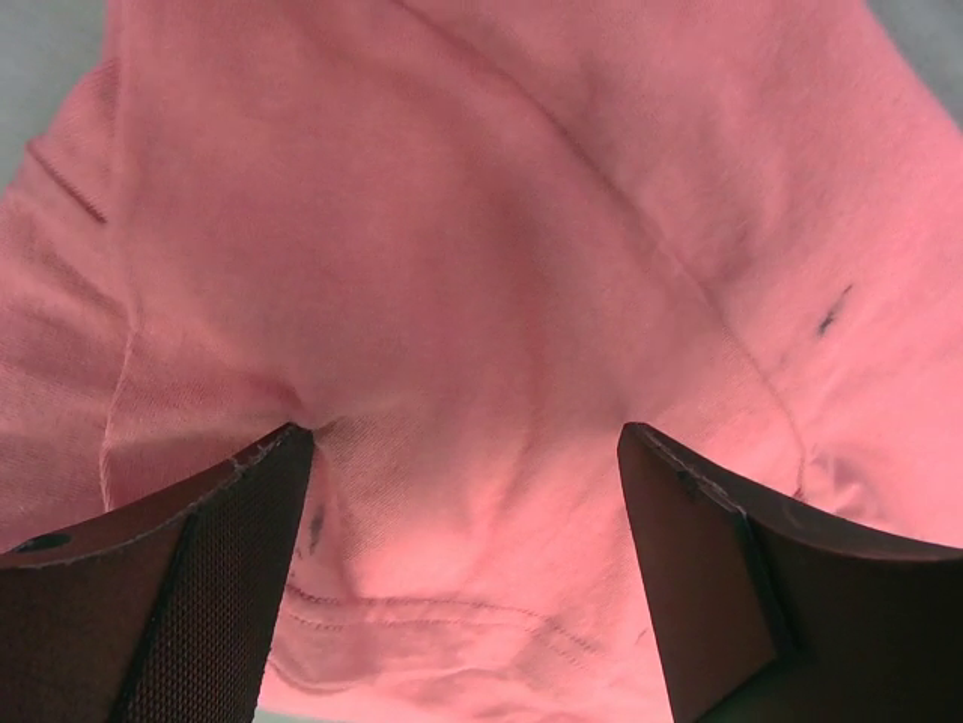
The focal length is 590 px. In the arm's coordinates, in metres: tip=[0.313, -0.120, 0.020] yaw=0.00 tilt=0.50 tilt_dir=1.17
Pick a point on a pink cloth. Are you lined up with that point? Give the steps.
Pink cloth: pixel (456, 237)
Spot straight below the gripper: (467, 433)
Gap right in the picture ≈ -0.001 m
Gap up in the picture ≈ 0.049 m
Picture right, in the arm's axes = (cos(yaw), sin(yaw)) = (cos(0.00), sin(0.00)) = (1.000, 0.000)
Picture up, in the arm's axes = (-sin(yaw), cos(yaw)) = (0.000, 1.000)
Move = gap right · picture right + gap up · picture up = -0.001 · (1.000, 0.000) + 0.049 · (0.000, 1.000) = (-0.001, 0.049) m
Goal = tip + move = (0.313, -0.120) + (-0.001, 0.049) = (0.312, -0.071) m
Distance to move = √((-0.001)² + 0.049²) = 0.049 m
Lined up (within 0.02 m)? 0.049 ≥ 0.02, so no
